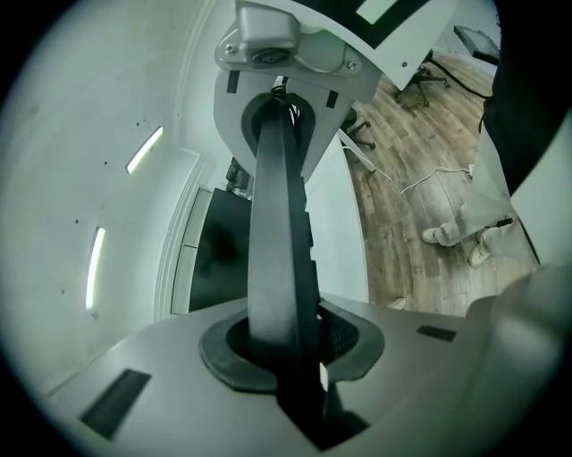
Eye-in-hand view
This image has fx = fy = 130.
Question: Where along the depth axis is pixel (228, 212), counting from the camera, in centimetres?
Answer: 57.0 cm

Question: Tell me which of pixel (403, 206) and pixel (218, 220) sits nearer to the lens.
Answer: Pixel (218, 220)

Question: Find the distance between pixel (319, 125) and the camera. Give it in centimetres.
Answer: 8.4 cm

Question: Is pixel (214, 179) nearer the camera than pixel (201, 137), or is it the reverse?
Answer: Pixel (201, 137)

